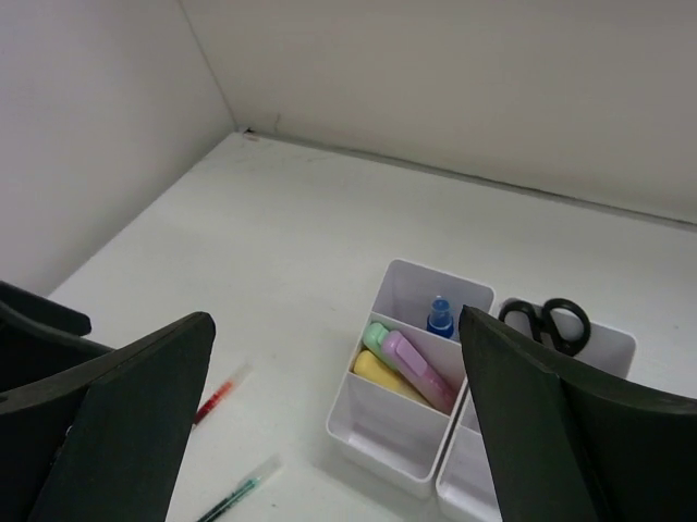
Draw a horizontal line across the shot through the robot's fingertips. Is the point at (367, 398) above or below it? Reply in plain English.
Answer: The point at (367, 398) appears below the robot's fingertips in the shot.
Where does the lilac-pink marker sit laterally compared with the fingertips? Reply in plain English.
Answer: For the lilac-pink marker: 4.4 cm right.
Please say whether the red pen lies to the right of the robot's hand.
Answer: No.
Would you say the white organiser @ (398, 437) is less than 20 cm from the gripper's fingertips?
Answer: No.
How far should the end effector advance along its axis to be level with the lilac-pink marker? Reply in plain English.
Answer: 9.0 cm or so.
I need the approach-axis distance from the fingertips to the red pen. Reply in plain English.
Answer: Roughly 12.5 cm.
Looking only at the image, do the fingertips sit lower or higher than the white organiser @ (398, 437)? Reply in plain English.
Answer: In the image, the fingertips appear higher than the white organiser @ (398, 437).
